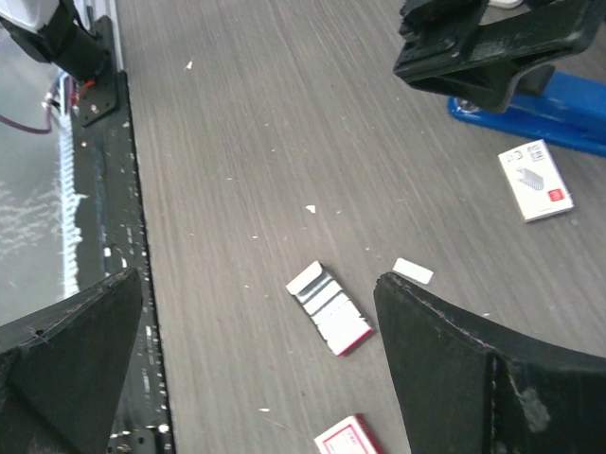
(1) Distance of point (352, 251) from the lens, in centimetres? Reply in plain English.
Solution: The depth of point (352, 251) is 36.5 cm.
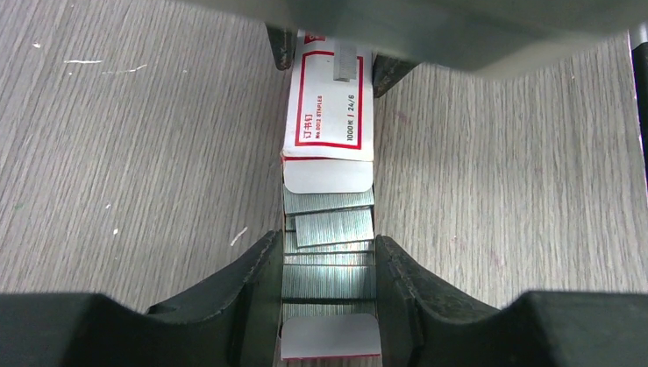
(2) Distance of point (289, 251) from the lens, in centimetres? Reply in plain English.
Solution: The depth of point (289, 251) is 14.1 cm.
